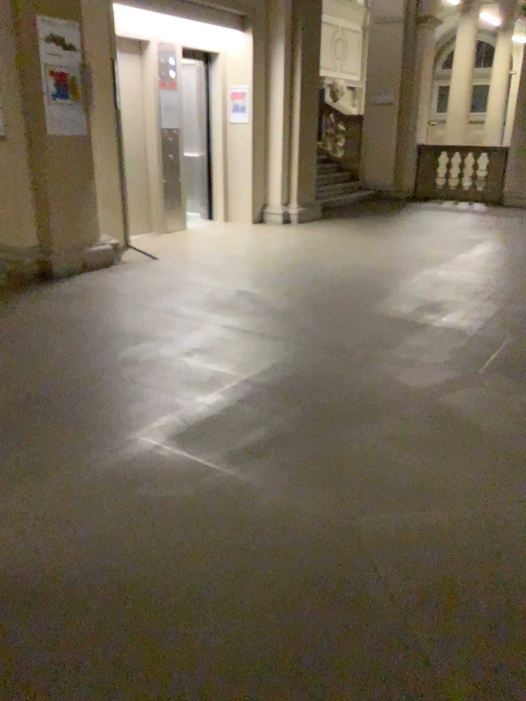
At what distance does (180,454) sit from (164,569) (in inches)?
26.5

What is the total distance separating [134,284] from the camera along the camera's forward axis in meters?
4.98

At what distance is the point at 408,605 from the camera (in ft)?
5.42

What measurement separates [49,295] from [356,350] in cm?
257

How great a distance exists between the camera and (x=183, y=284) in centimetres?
497

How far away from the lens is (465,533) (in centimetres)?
196

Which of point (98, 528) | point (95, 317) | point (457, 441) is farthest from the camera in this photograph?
point (95, 317)

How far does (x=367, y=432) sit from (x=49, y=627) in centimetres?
149

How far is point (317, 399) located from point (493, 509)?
1026mm

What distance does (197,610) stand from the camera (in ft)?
5.33

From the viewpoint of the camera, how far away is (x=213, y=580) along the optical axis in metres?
1.73

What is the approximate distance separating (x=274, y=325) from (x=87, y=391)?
56.7 inches

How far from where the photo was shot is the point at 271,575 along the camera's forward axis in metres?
1.76

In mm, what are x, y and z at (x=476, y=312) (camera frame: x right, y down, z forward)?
(1574, -225, 4312)

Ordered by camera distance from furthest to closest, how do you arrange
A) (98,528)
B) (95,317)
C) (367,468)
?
(95,317)
(367,468)
(98,528)

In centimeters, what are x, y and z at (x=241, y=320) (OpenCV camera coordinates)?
(-14, -16, 408)

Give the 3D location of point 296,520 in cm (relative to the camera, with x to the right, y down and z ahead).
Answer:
(12, 61, 201)

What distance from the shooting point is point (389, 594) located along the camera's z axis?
169cm

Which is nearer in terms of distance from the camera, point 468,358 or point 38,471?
point 38,471

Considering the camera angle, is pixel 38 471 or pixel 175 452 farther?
pixel 175 452

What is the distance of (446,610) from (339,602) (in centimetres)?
30

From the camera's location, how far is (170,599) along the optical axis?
1.66 meters
